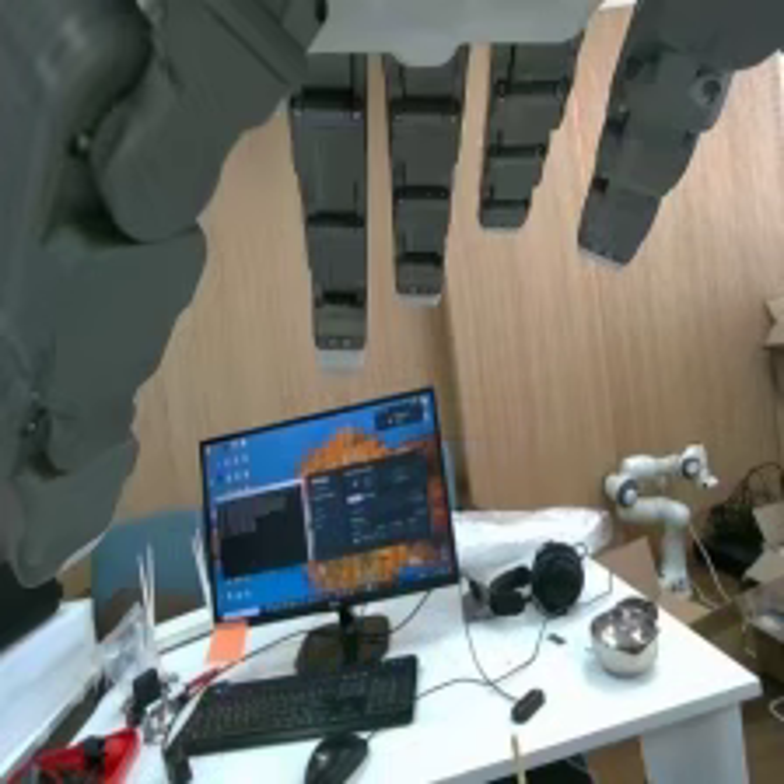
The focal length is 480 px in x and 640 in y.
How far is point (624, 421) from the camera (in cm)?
269.3
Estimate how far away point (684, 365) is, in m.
2.750
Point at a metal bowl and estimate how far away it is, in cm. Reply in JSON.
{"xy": [624, 638], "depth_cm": 79.2}
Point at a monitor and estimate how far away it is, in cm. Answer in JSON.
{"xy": [334, 509], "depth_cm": 105.2}
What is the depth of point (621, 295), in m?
2.699
